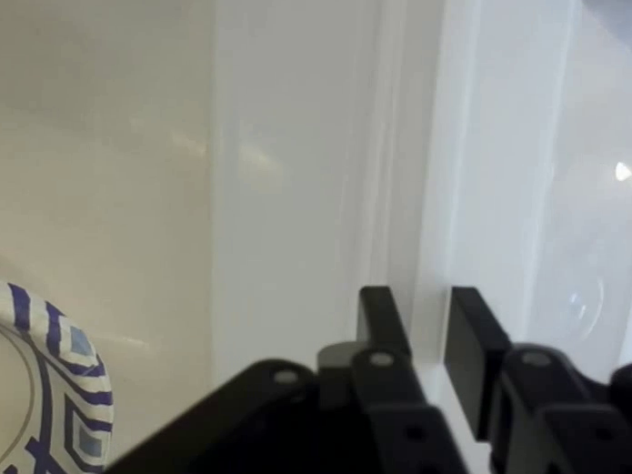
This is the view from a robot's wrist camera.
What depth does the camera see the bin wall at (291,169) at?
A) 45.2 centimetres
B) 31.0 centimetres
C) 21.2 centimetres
B
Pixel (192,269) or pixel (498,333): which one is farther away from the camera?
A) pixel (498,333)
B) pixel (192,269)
B
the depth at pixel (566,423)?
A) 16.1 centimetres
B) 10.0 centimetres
B
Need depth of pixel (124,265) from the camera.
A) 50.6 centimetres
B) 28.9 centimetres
B
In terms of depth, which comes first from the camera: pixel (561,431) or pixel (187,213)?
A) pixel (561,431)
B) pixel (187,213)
A
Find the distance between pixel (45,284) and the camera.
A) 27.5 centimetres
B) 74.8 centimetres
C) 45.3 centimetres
A
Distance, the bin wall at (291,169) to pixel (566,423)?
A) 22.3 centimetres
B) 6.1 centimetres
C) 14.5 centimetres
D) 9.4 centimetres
A
